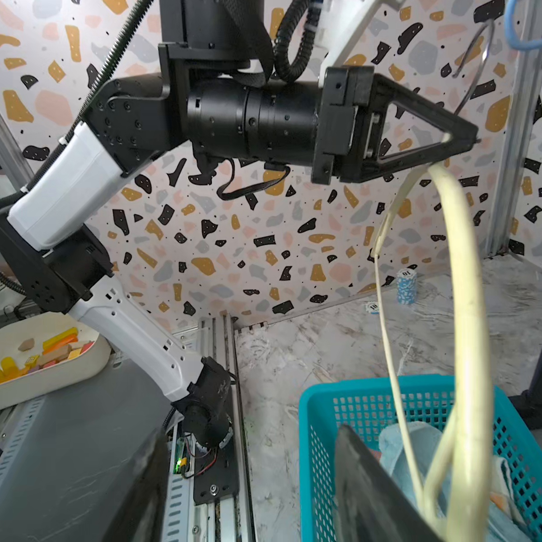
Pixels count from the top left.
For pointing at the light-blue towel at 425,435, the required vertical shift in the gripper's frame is down.
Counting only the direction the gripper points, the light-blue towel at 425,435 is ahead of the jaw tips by 6.8 inches.
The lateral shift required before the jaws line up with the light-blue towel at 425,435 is 7.9 inches right.
